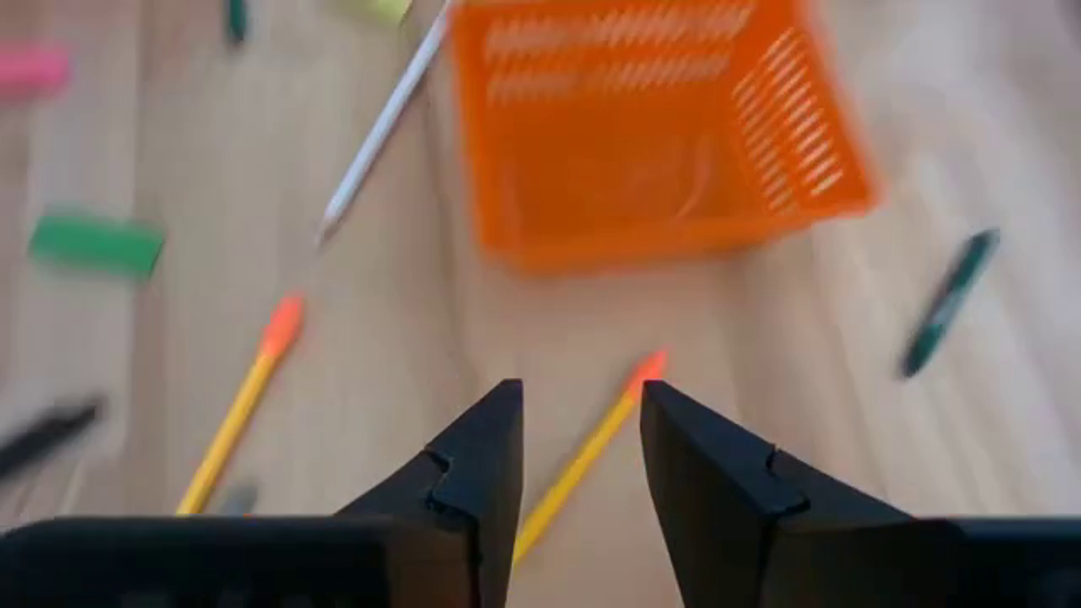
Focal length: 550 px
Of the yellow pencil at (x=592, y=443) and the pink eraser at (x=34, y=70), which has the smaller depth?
The yellow pencil is closer to the camera.
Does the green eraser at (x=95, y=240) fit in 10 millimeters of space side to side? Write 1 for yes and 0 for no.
0
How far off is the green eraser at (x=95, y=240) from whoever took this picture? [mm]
236 millimeters from the camera.
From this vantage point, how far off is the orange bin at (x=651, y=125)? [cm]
Maybe 27.3 centimeters.
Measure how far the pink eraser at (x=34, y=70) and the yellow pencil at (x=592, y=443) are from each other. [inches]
About 12.2 inches.
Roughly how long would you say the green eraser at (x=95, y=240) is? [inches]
I'd guess 2.1 inches.
